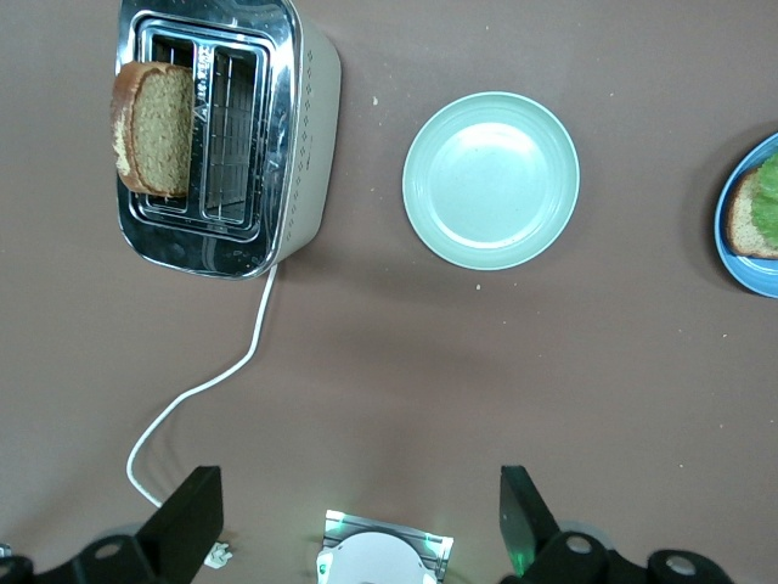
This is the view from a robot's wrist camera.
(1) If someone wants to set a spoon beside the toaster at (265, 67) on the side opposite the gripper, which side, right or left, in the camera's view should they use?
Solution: left
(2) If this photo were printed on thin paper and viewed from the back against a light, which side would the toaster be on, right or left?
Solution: right
